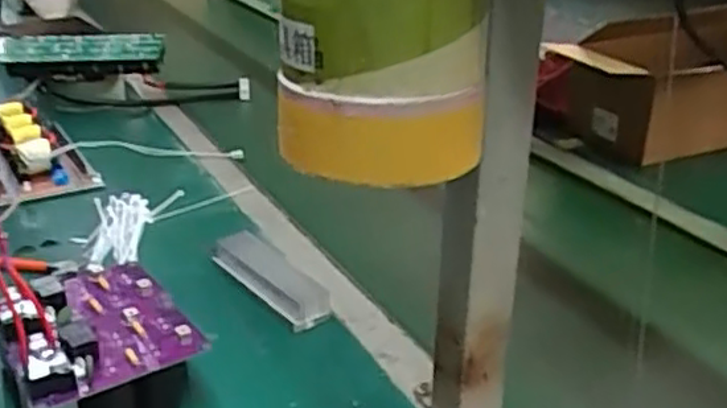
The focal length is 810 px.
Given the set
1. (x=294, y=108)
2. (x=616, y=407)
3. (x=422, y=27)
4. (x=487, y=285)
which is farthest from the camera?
(x=616, y=407)

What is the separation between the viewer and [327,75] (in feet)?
1.482

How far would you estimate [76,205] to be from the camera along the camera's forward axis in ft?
3.251

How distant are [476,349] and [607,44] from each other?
2.783 ft

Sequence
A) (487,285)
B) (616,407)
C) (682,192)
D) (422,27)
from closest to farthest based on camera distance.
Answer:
(422,27), (487,285), (616,407), (682,192)

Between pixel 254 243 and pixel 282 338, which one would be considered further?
pixel 254 243

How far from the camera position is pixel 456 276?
589 millimetres

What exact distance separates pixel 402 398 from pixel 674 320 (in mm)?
395

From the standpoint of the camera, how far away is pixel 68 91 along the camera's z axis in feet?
4.182

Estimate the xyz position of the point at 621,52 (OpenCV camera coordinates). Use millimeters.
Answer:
(419, -247, 1329)

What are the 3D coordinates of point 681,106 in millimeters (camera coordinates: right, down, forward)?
(441, -136, 1142)

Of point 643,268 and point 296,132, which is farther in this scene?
point 643,268

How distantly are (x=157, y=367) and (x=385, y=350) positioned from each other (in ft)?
0.697

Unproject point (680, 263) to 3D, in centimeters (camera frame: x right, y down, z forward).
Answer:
(36.7, 6.9, 96.3)

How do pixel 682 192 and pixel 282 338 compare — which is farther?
pixel 682 192

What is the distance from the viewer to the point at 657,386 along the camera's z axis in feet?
2.377

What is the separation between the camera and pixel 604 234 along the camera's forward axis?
1.050 metres

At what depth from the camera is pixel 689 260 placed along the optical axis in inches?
37.77

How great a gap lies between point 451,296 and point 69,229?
0.529 m

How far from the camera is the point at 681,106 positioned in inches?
44.95

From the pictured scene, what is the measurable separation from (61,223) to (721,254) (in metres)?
0.764

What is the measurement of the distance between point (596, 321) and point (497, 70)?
1.230 feet

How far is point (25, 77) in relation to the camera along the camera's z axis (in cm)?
124.7
